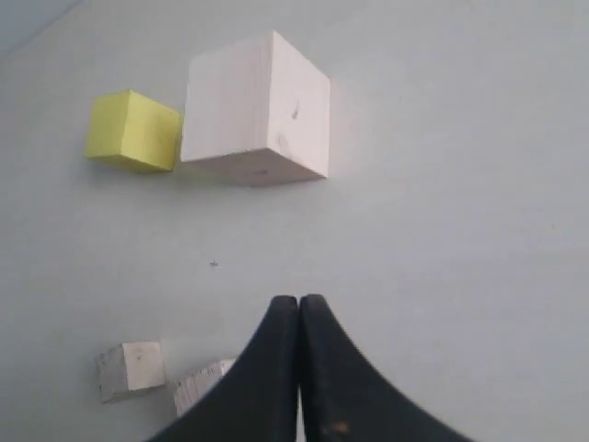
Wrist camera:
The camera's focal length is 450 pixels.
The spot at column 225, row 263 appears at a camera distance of 0.396 metres.
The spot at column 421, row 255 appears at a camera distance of 0.300 metres.
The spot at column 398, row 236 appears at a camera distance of 0.312 metres.
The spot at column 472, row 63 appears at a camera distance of 0.306 metres.
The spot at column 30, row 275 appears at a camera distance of 0.575 metres.
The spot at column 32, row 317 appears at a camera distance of 0.553 metres.
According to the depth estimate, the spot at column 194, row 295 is 0.409 metres from the camera.
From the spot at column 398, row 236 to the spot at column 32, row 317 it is 0.470 metres.
